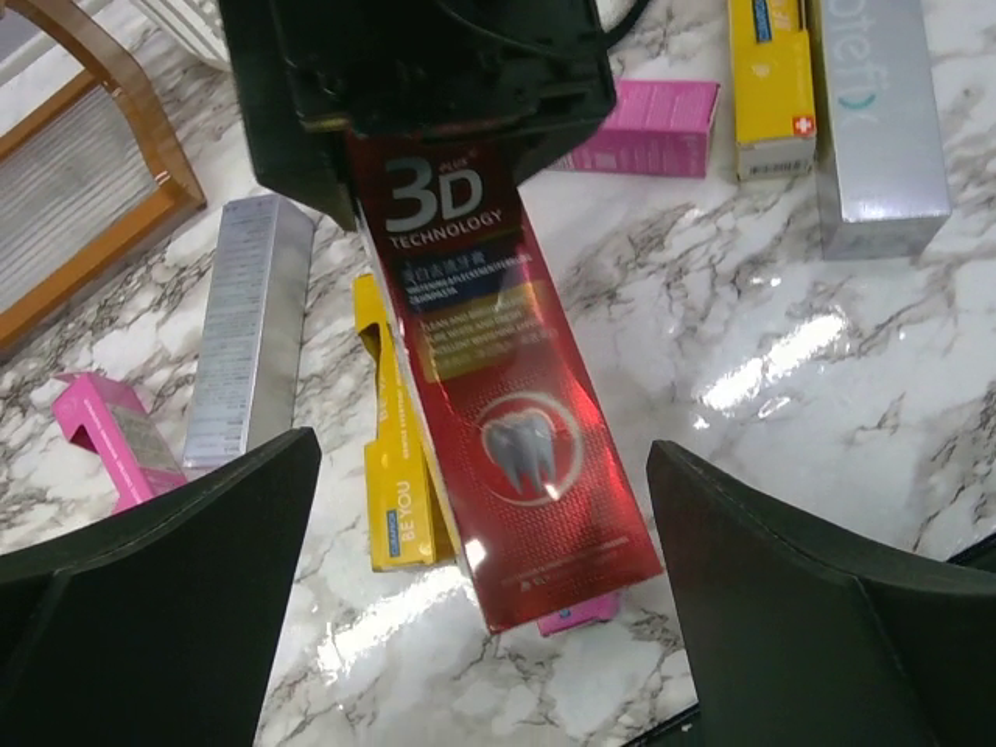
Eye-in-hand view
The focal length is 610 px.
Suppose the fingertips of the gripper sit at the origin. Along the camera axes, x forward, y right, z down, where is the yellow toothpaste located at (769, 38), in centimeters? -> 16.1, 14.4, -19.5
